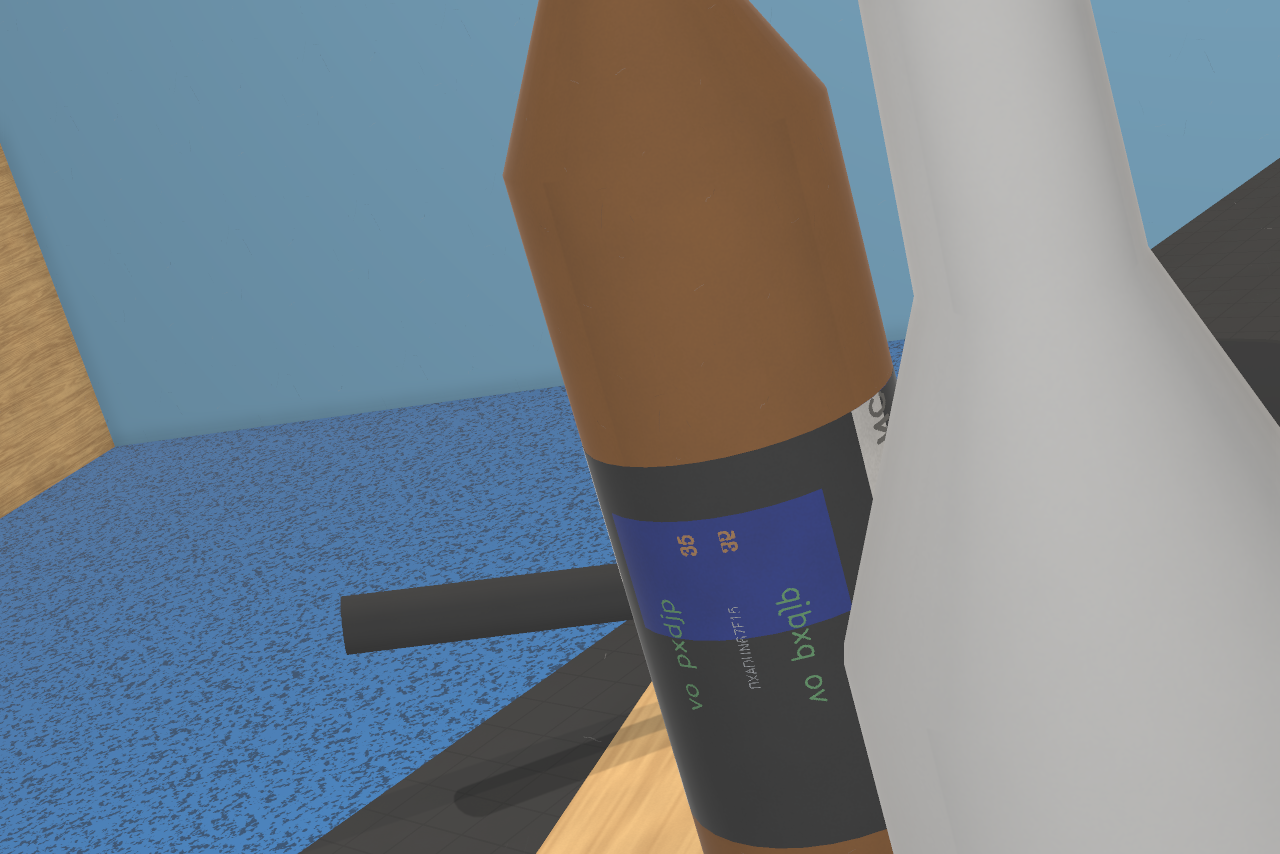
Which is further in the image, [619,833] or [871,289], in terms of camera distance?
[619,833]

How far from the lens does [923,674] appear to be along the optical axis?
24.8 cm

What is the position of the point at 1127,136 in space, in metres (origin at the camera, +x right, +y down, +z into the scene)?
(0.778, -0.464, 2.953)

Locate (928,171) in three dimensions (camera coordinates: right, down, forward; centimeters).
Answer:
(3.7, -3.3, 23.9)

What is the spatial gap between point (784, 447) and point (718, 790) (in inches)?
4.17

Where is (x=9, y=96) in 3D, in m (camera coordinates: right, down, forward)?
(-1.294, -0.678, 3.795)

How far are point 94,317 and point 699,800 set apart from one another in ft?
11.895

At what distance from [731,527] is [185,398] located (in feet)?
11.778

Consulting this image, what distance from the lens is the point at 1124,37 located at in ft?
9.501

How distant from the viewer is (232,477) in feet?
11.691

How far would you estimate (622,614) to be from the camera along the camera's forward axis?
687mm

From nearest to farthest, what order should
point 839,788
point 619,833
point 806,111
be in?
1. point 806,111
2. point 839,788
3. point 619,833

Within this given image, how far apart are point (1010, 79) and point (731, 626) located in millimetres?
273

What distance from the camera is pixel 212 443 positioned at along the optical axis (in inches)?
151.65

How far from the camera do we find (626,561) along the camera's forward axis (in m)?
0.503

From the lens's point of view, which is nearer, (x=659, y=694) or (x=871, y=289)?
(x=871, y=289)

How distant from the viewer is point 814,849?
0.504 m

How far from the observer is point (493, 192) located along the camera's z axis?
3.442m

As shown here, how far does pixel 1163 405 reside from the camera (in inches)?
9.35

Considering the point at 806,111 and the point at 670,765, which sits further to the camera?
the point at 670,765

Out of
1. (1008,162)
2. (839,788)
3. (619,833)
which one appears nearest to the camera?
(1008,162)

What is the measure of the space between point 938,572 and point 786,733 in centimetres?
25.4
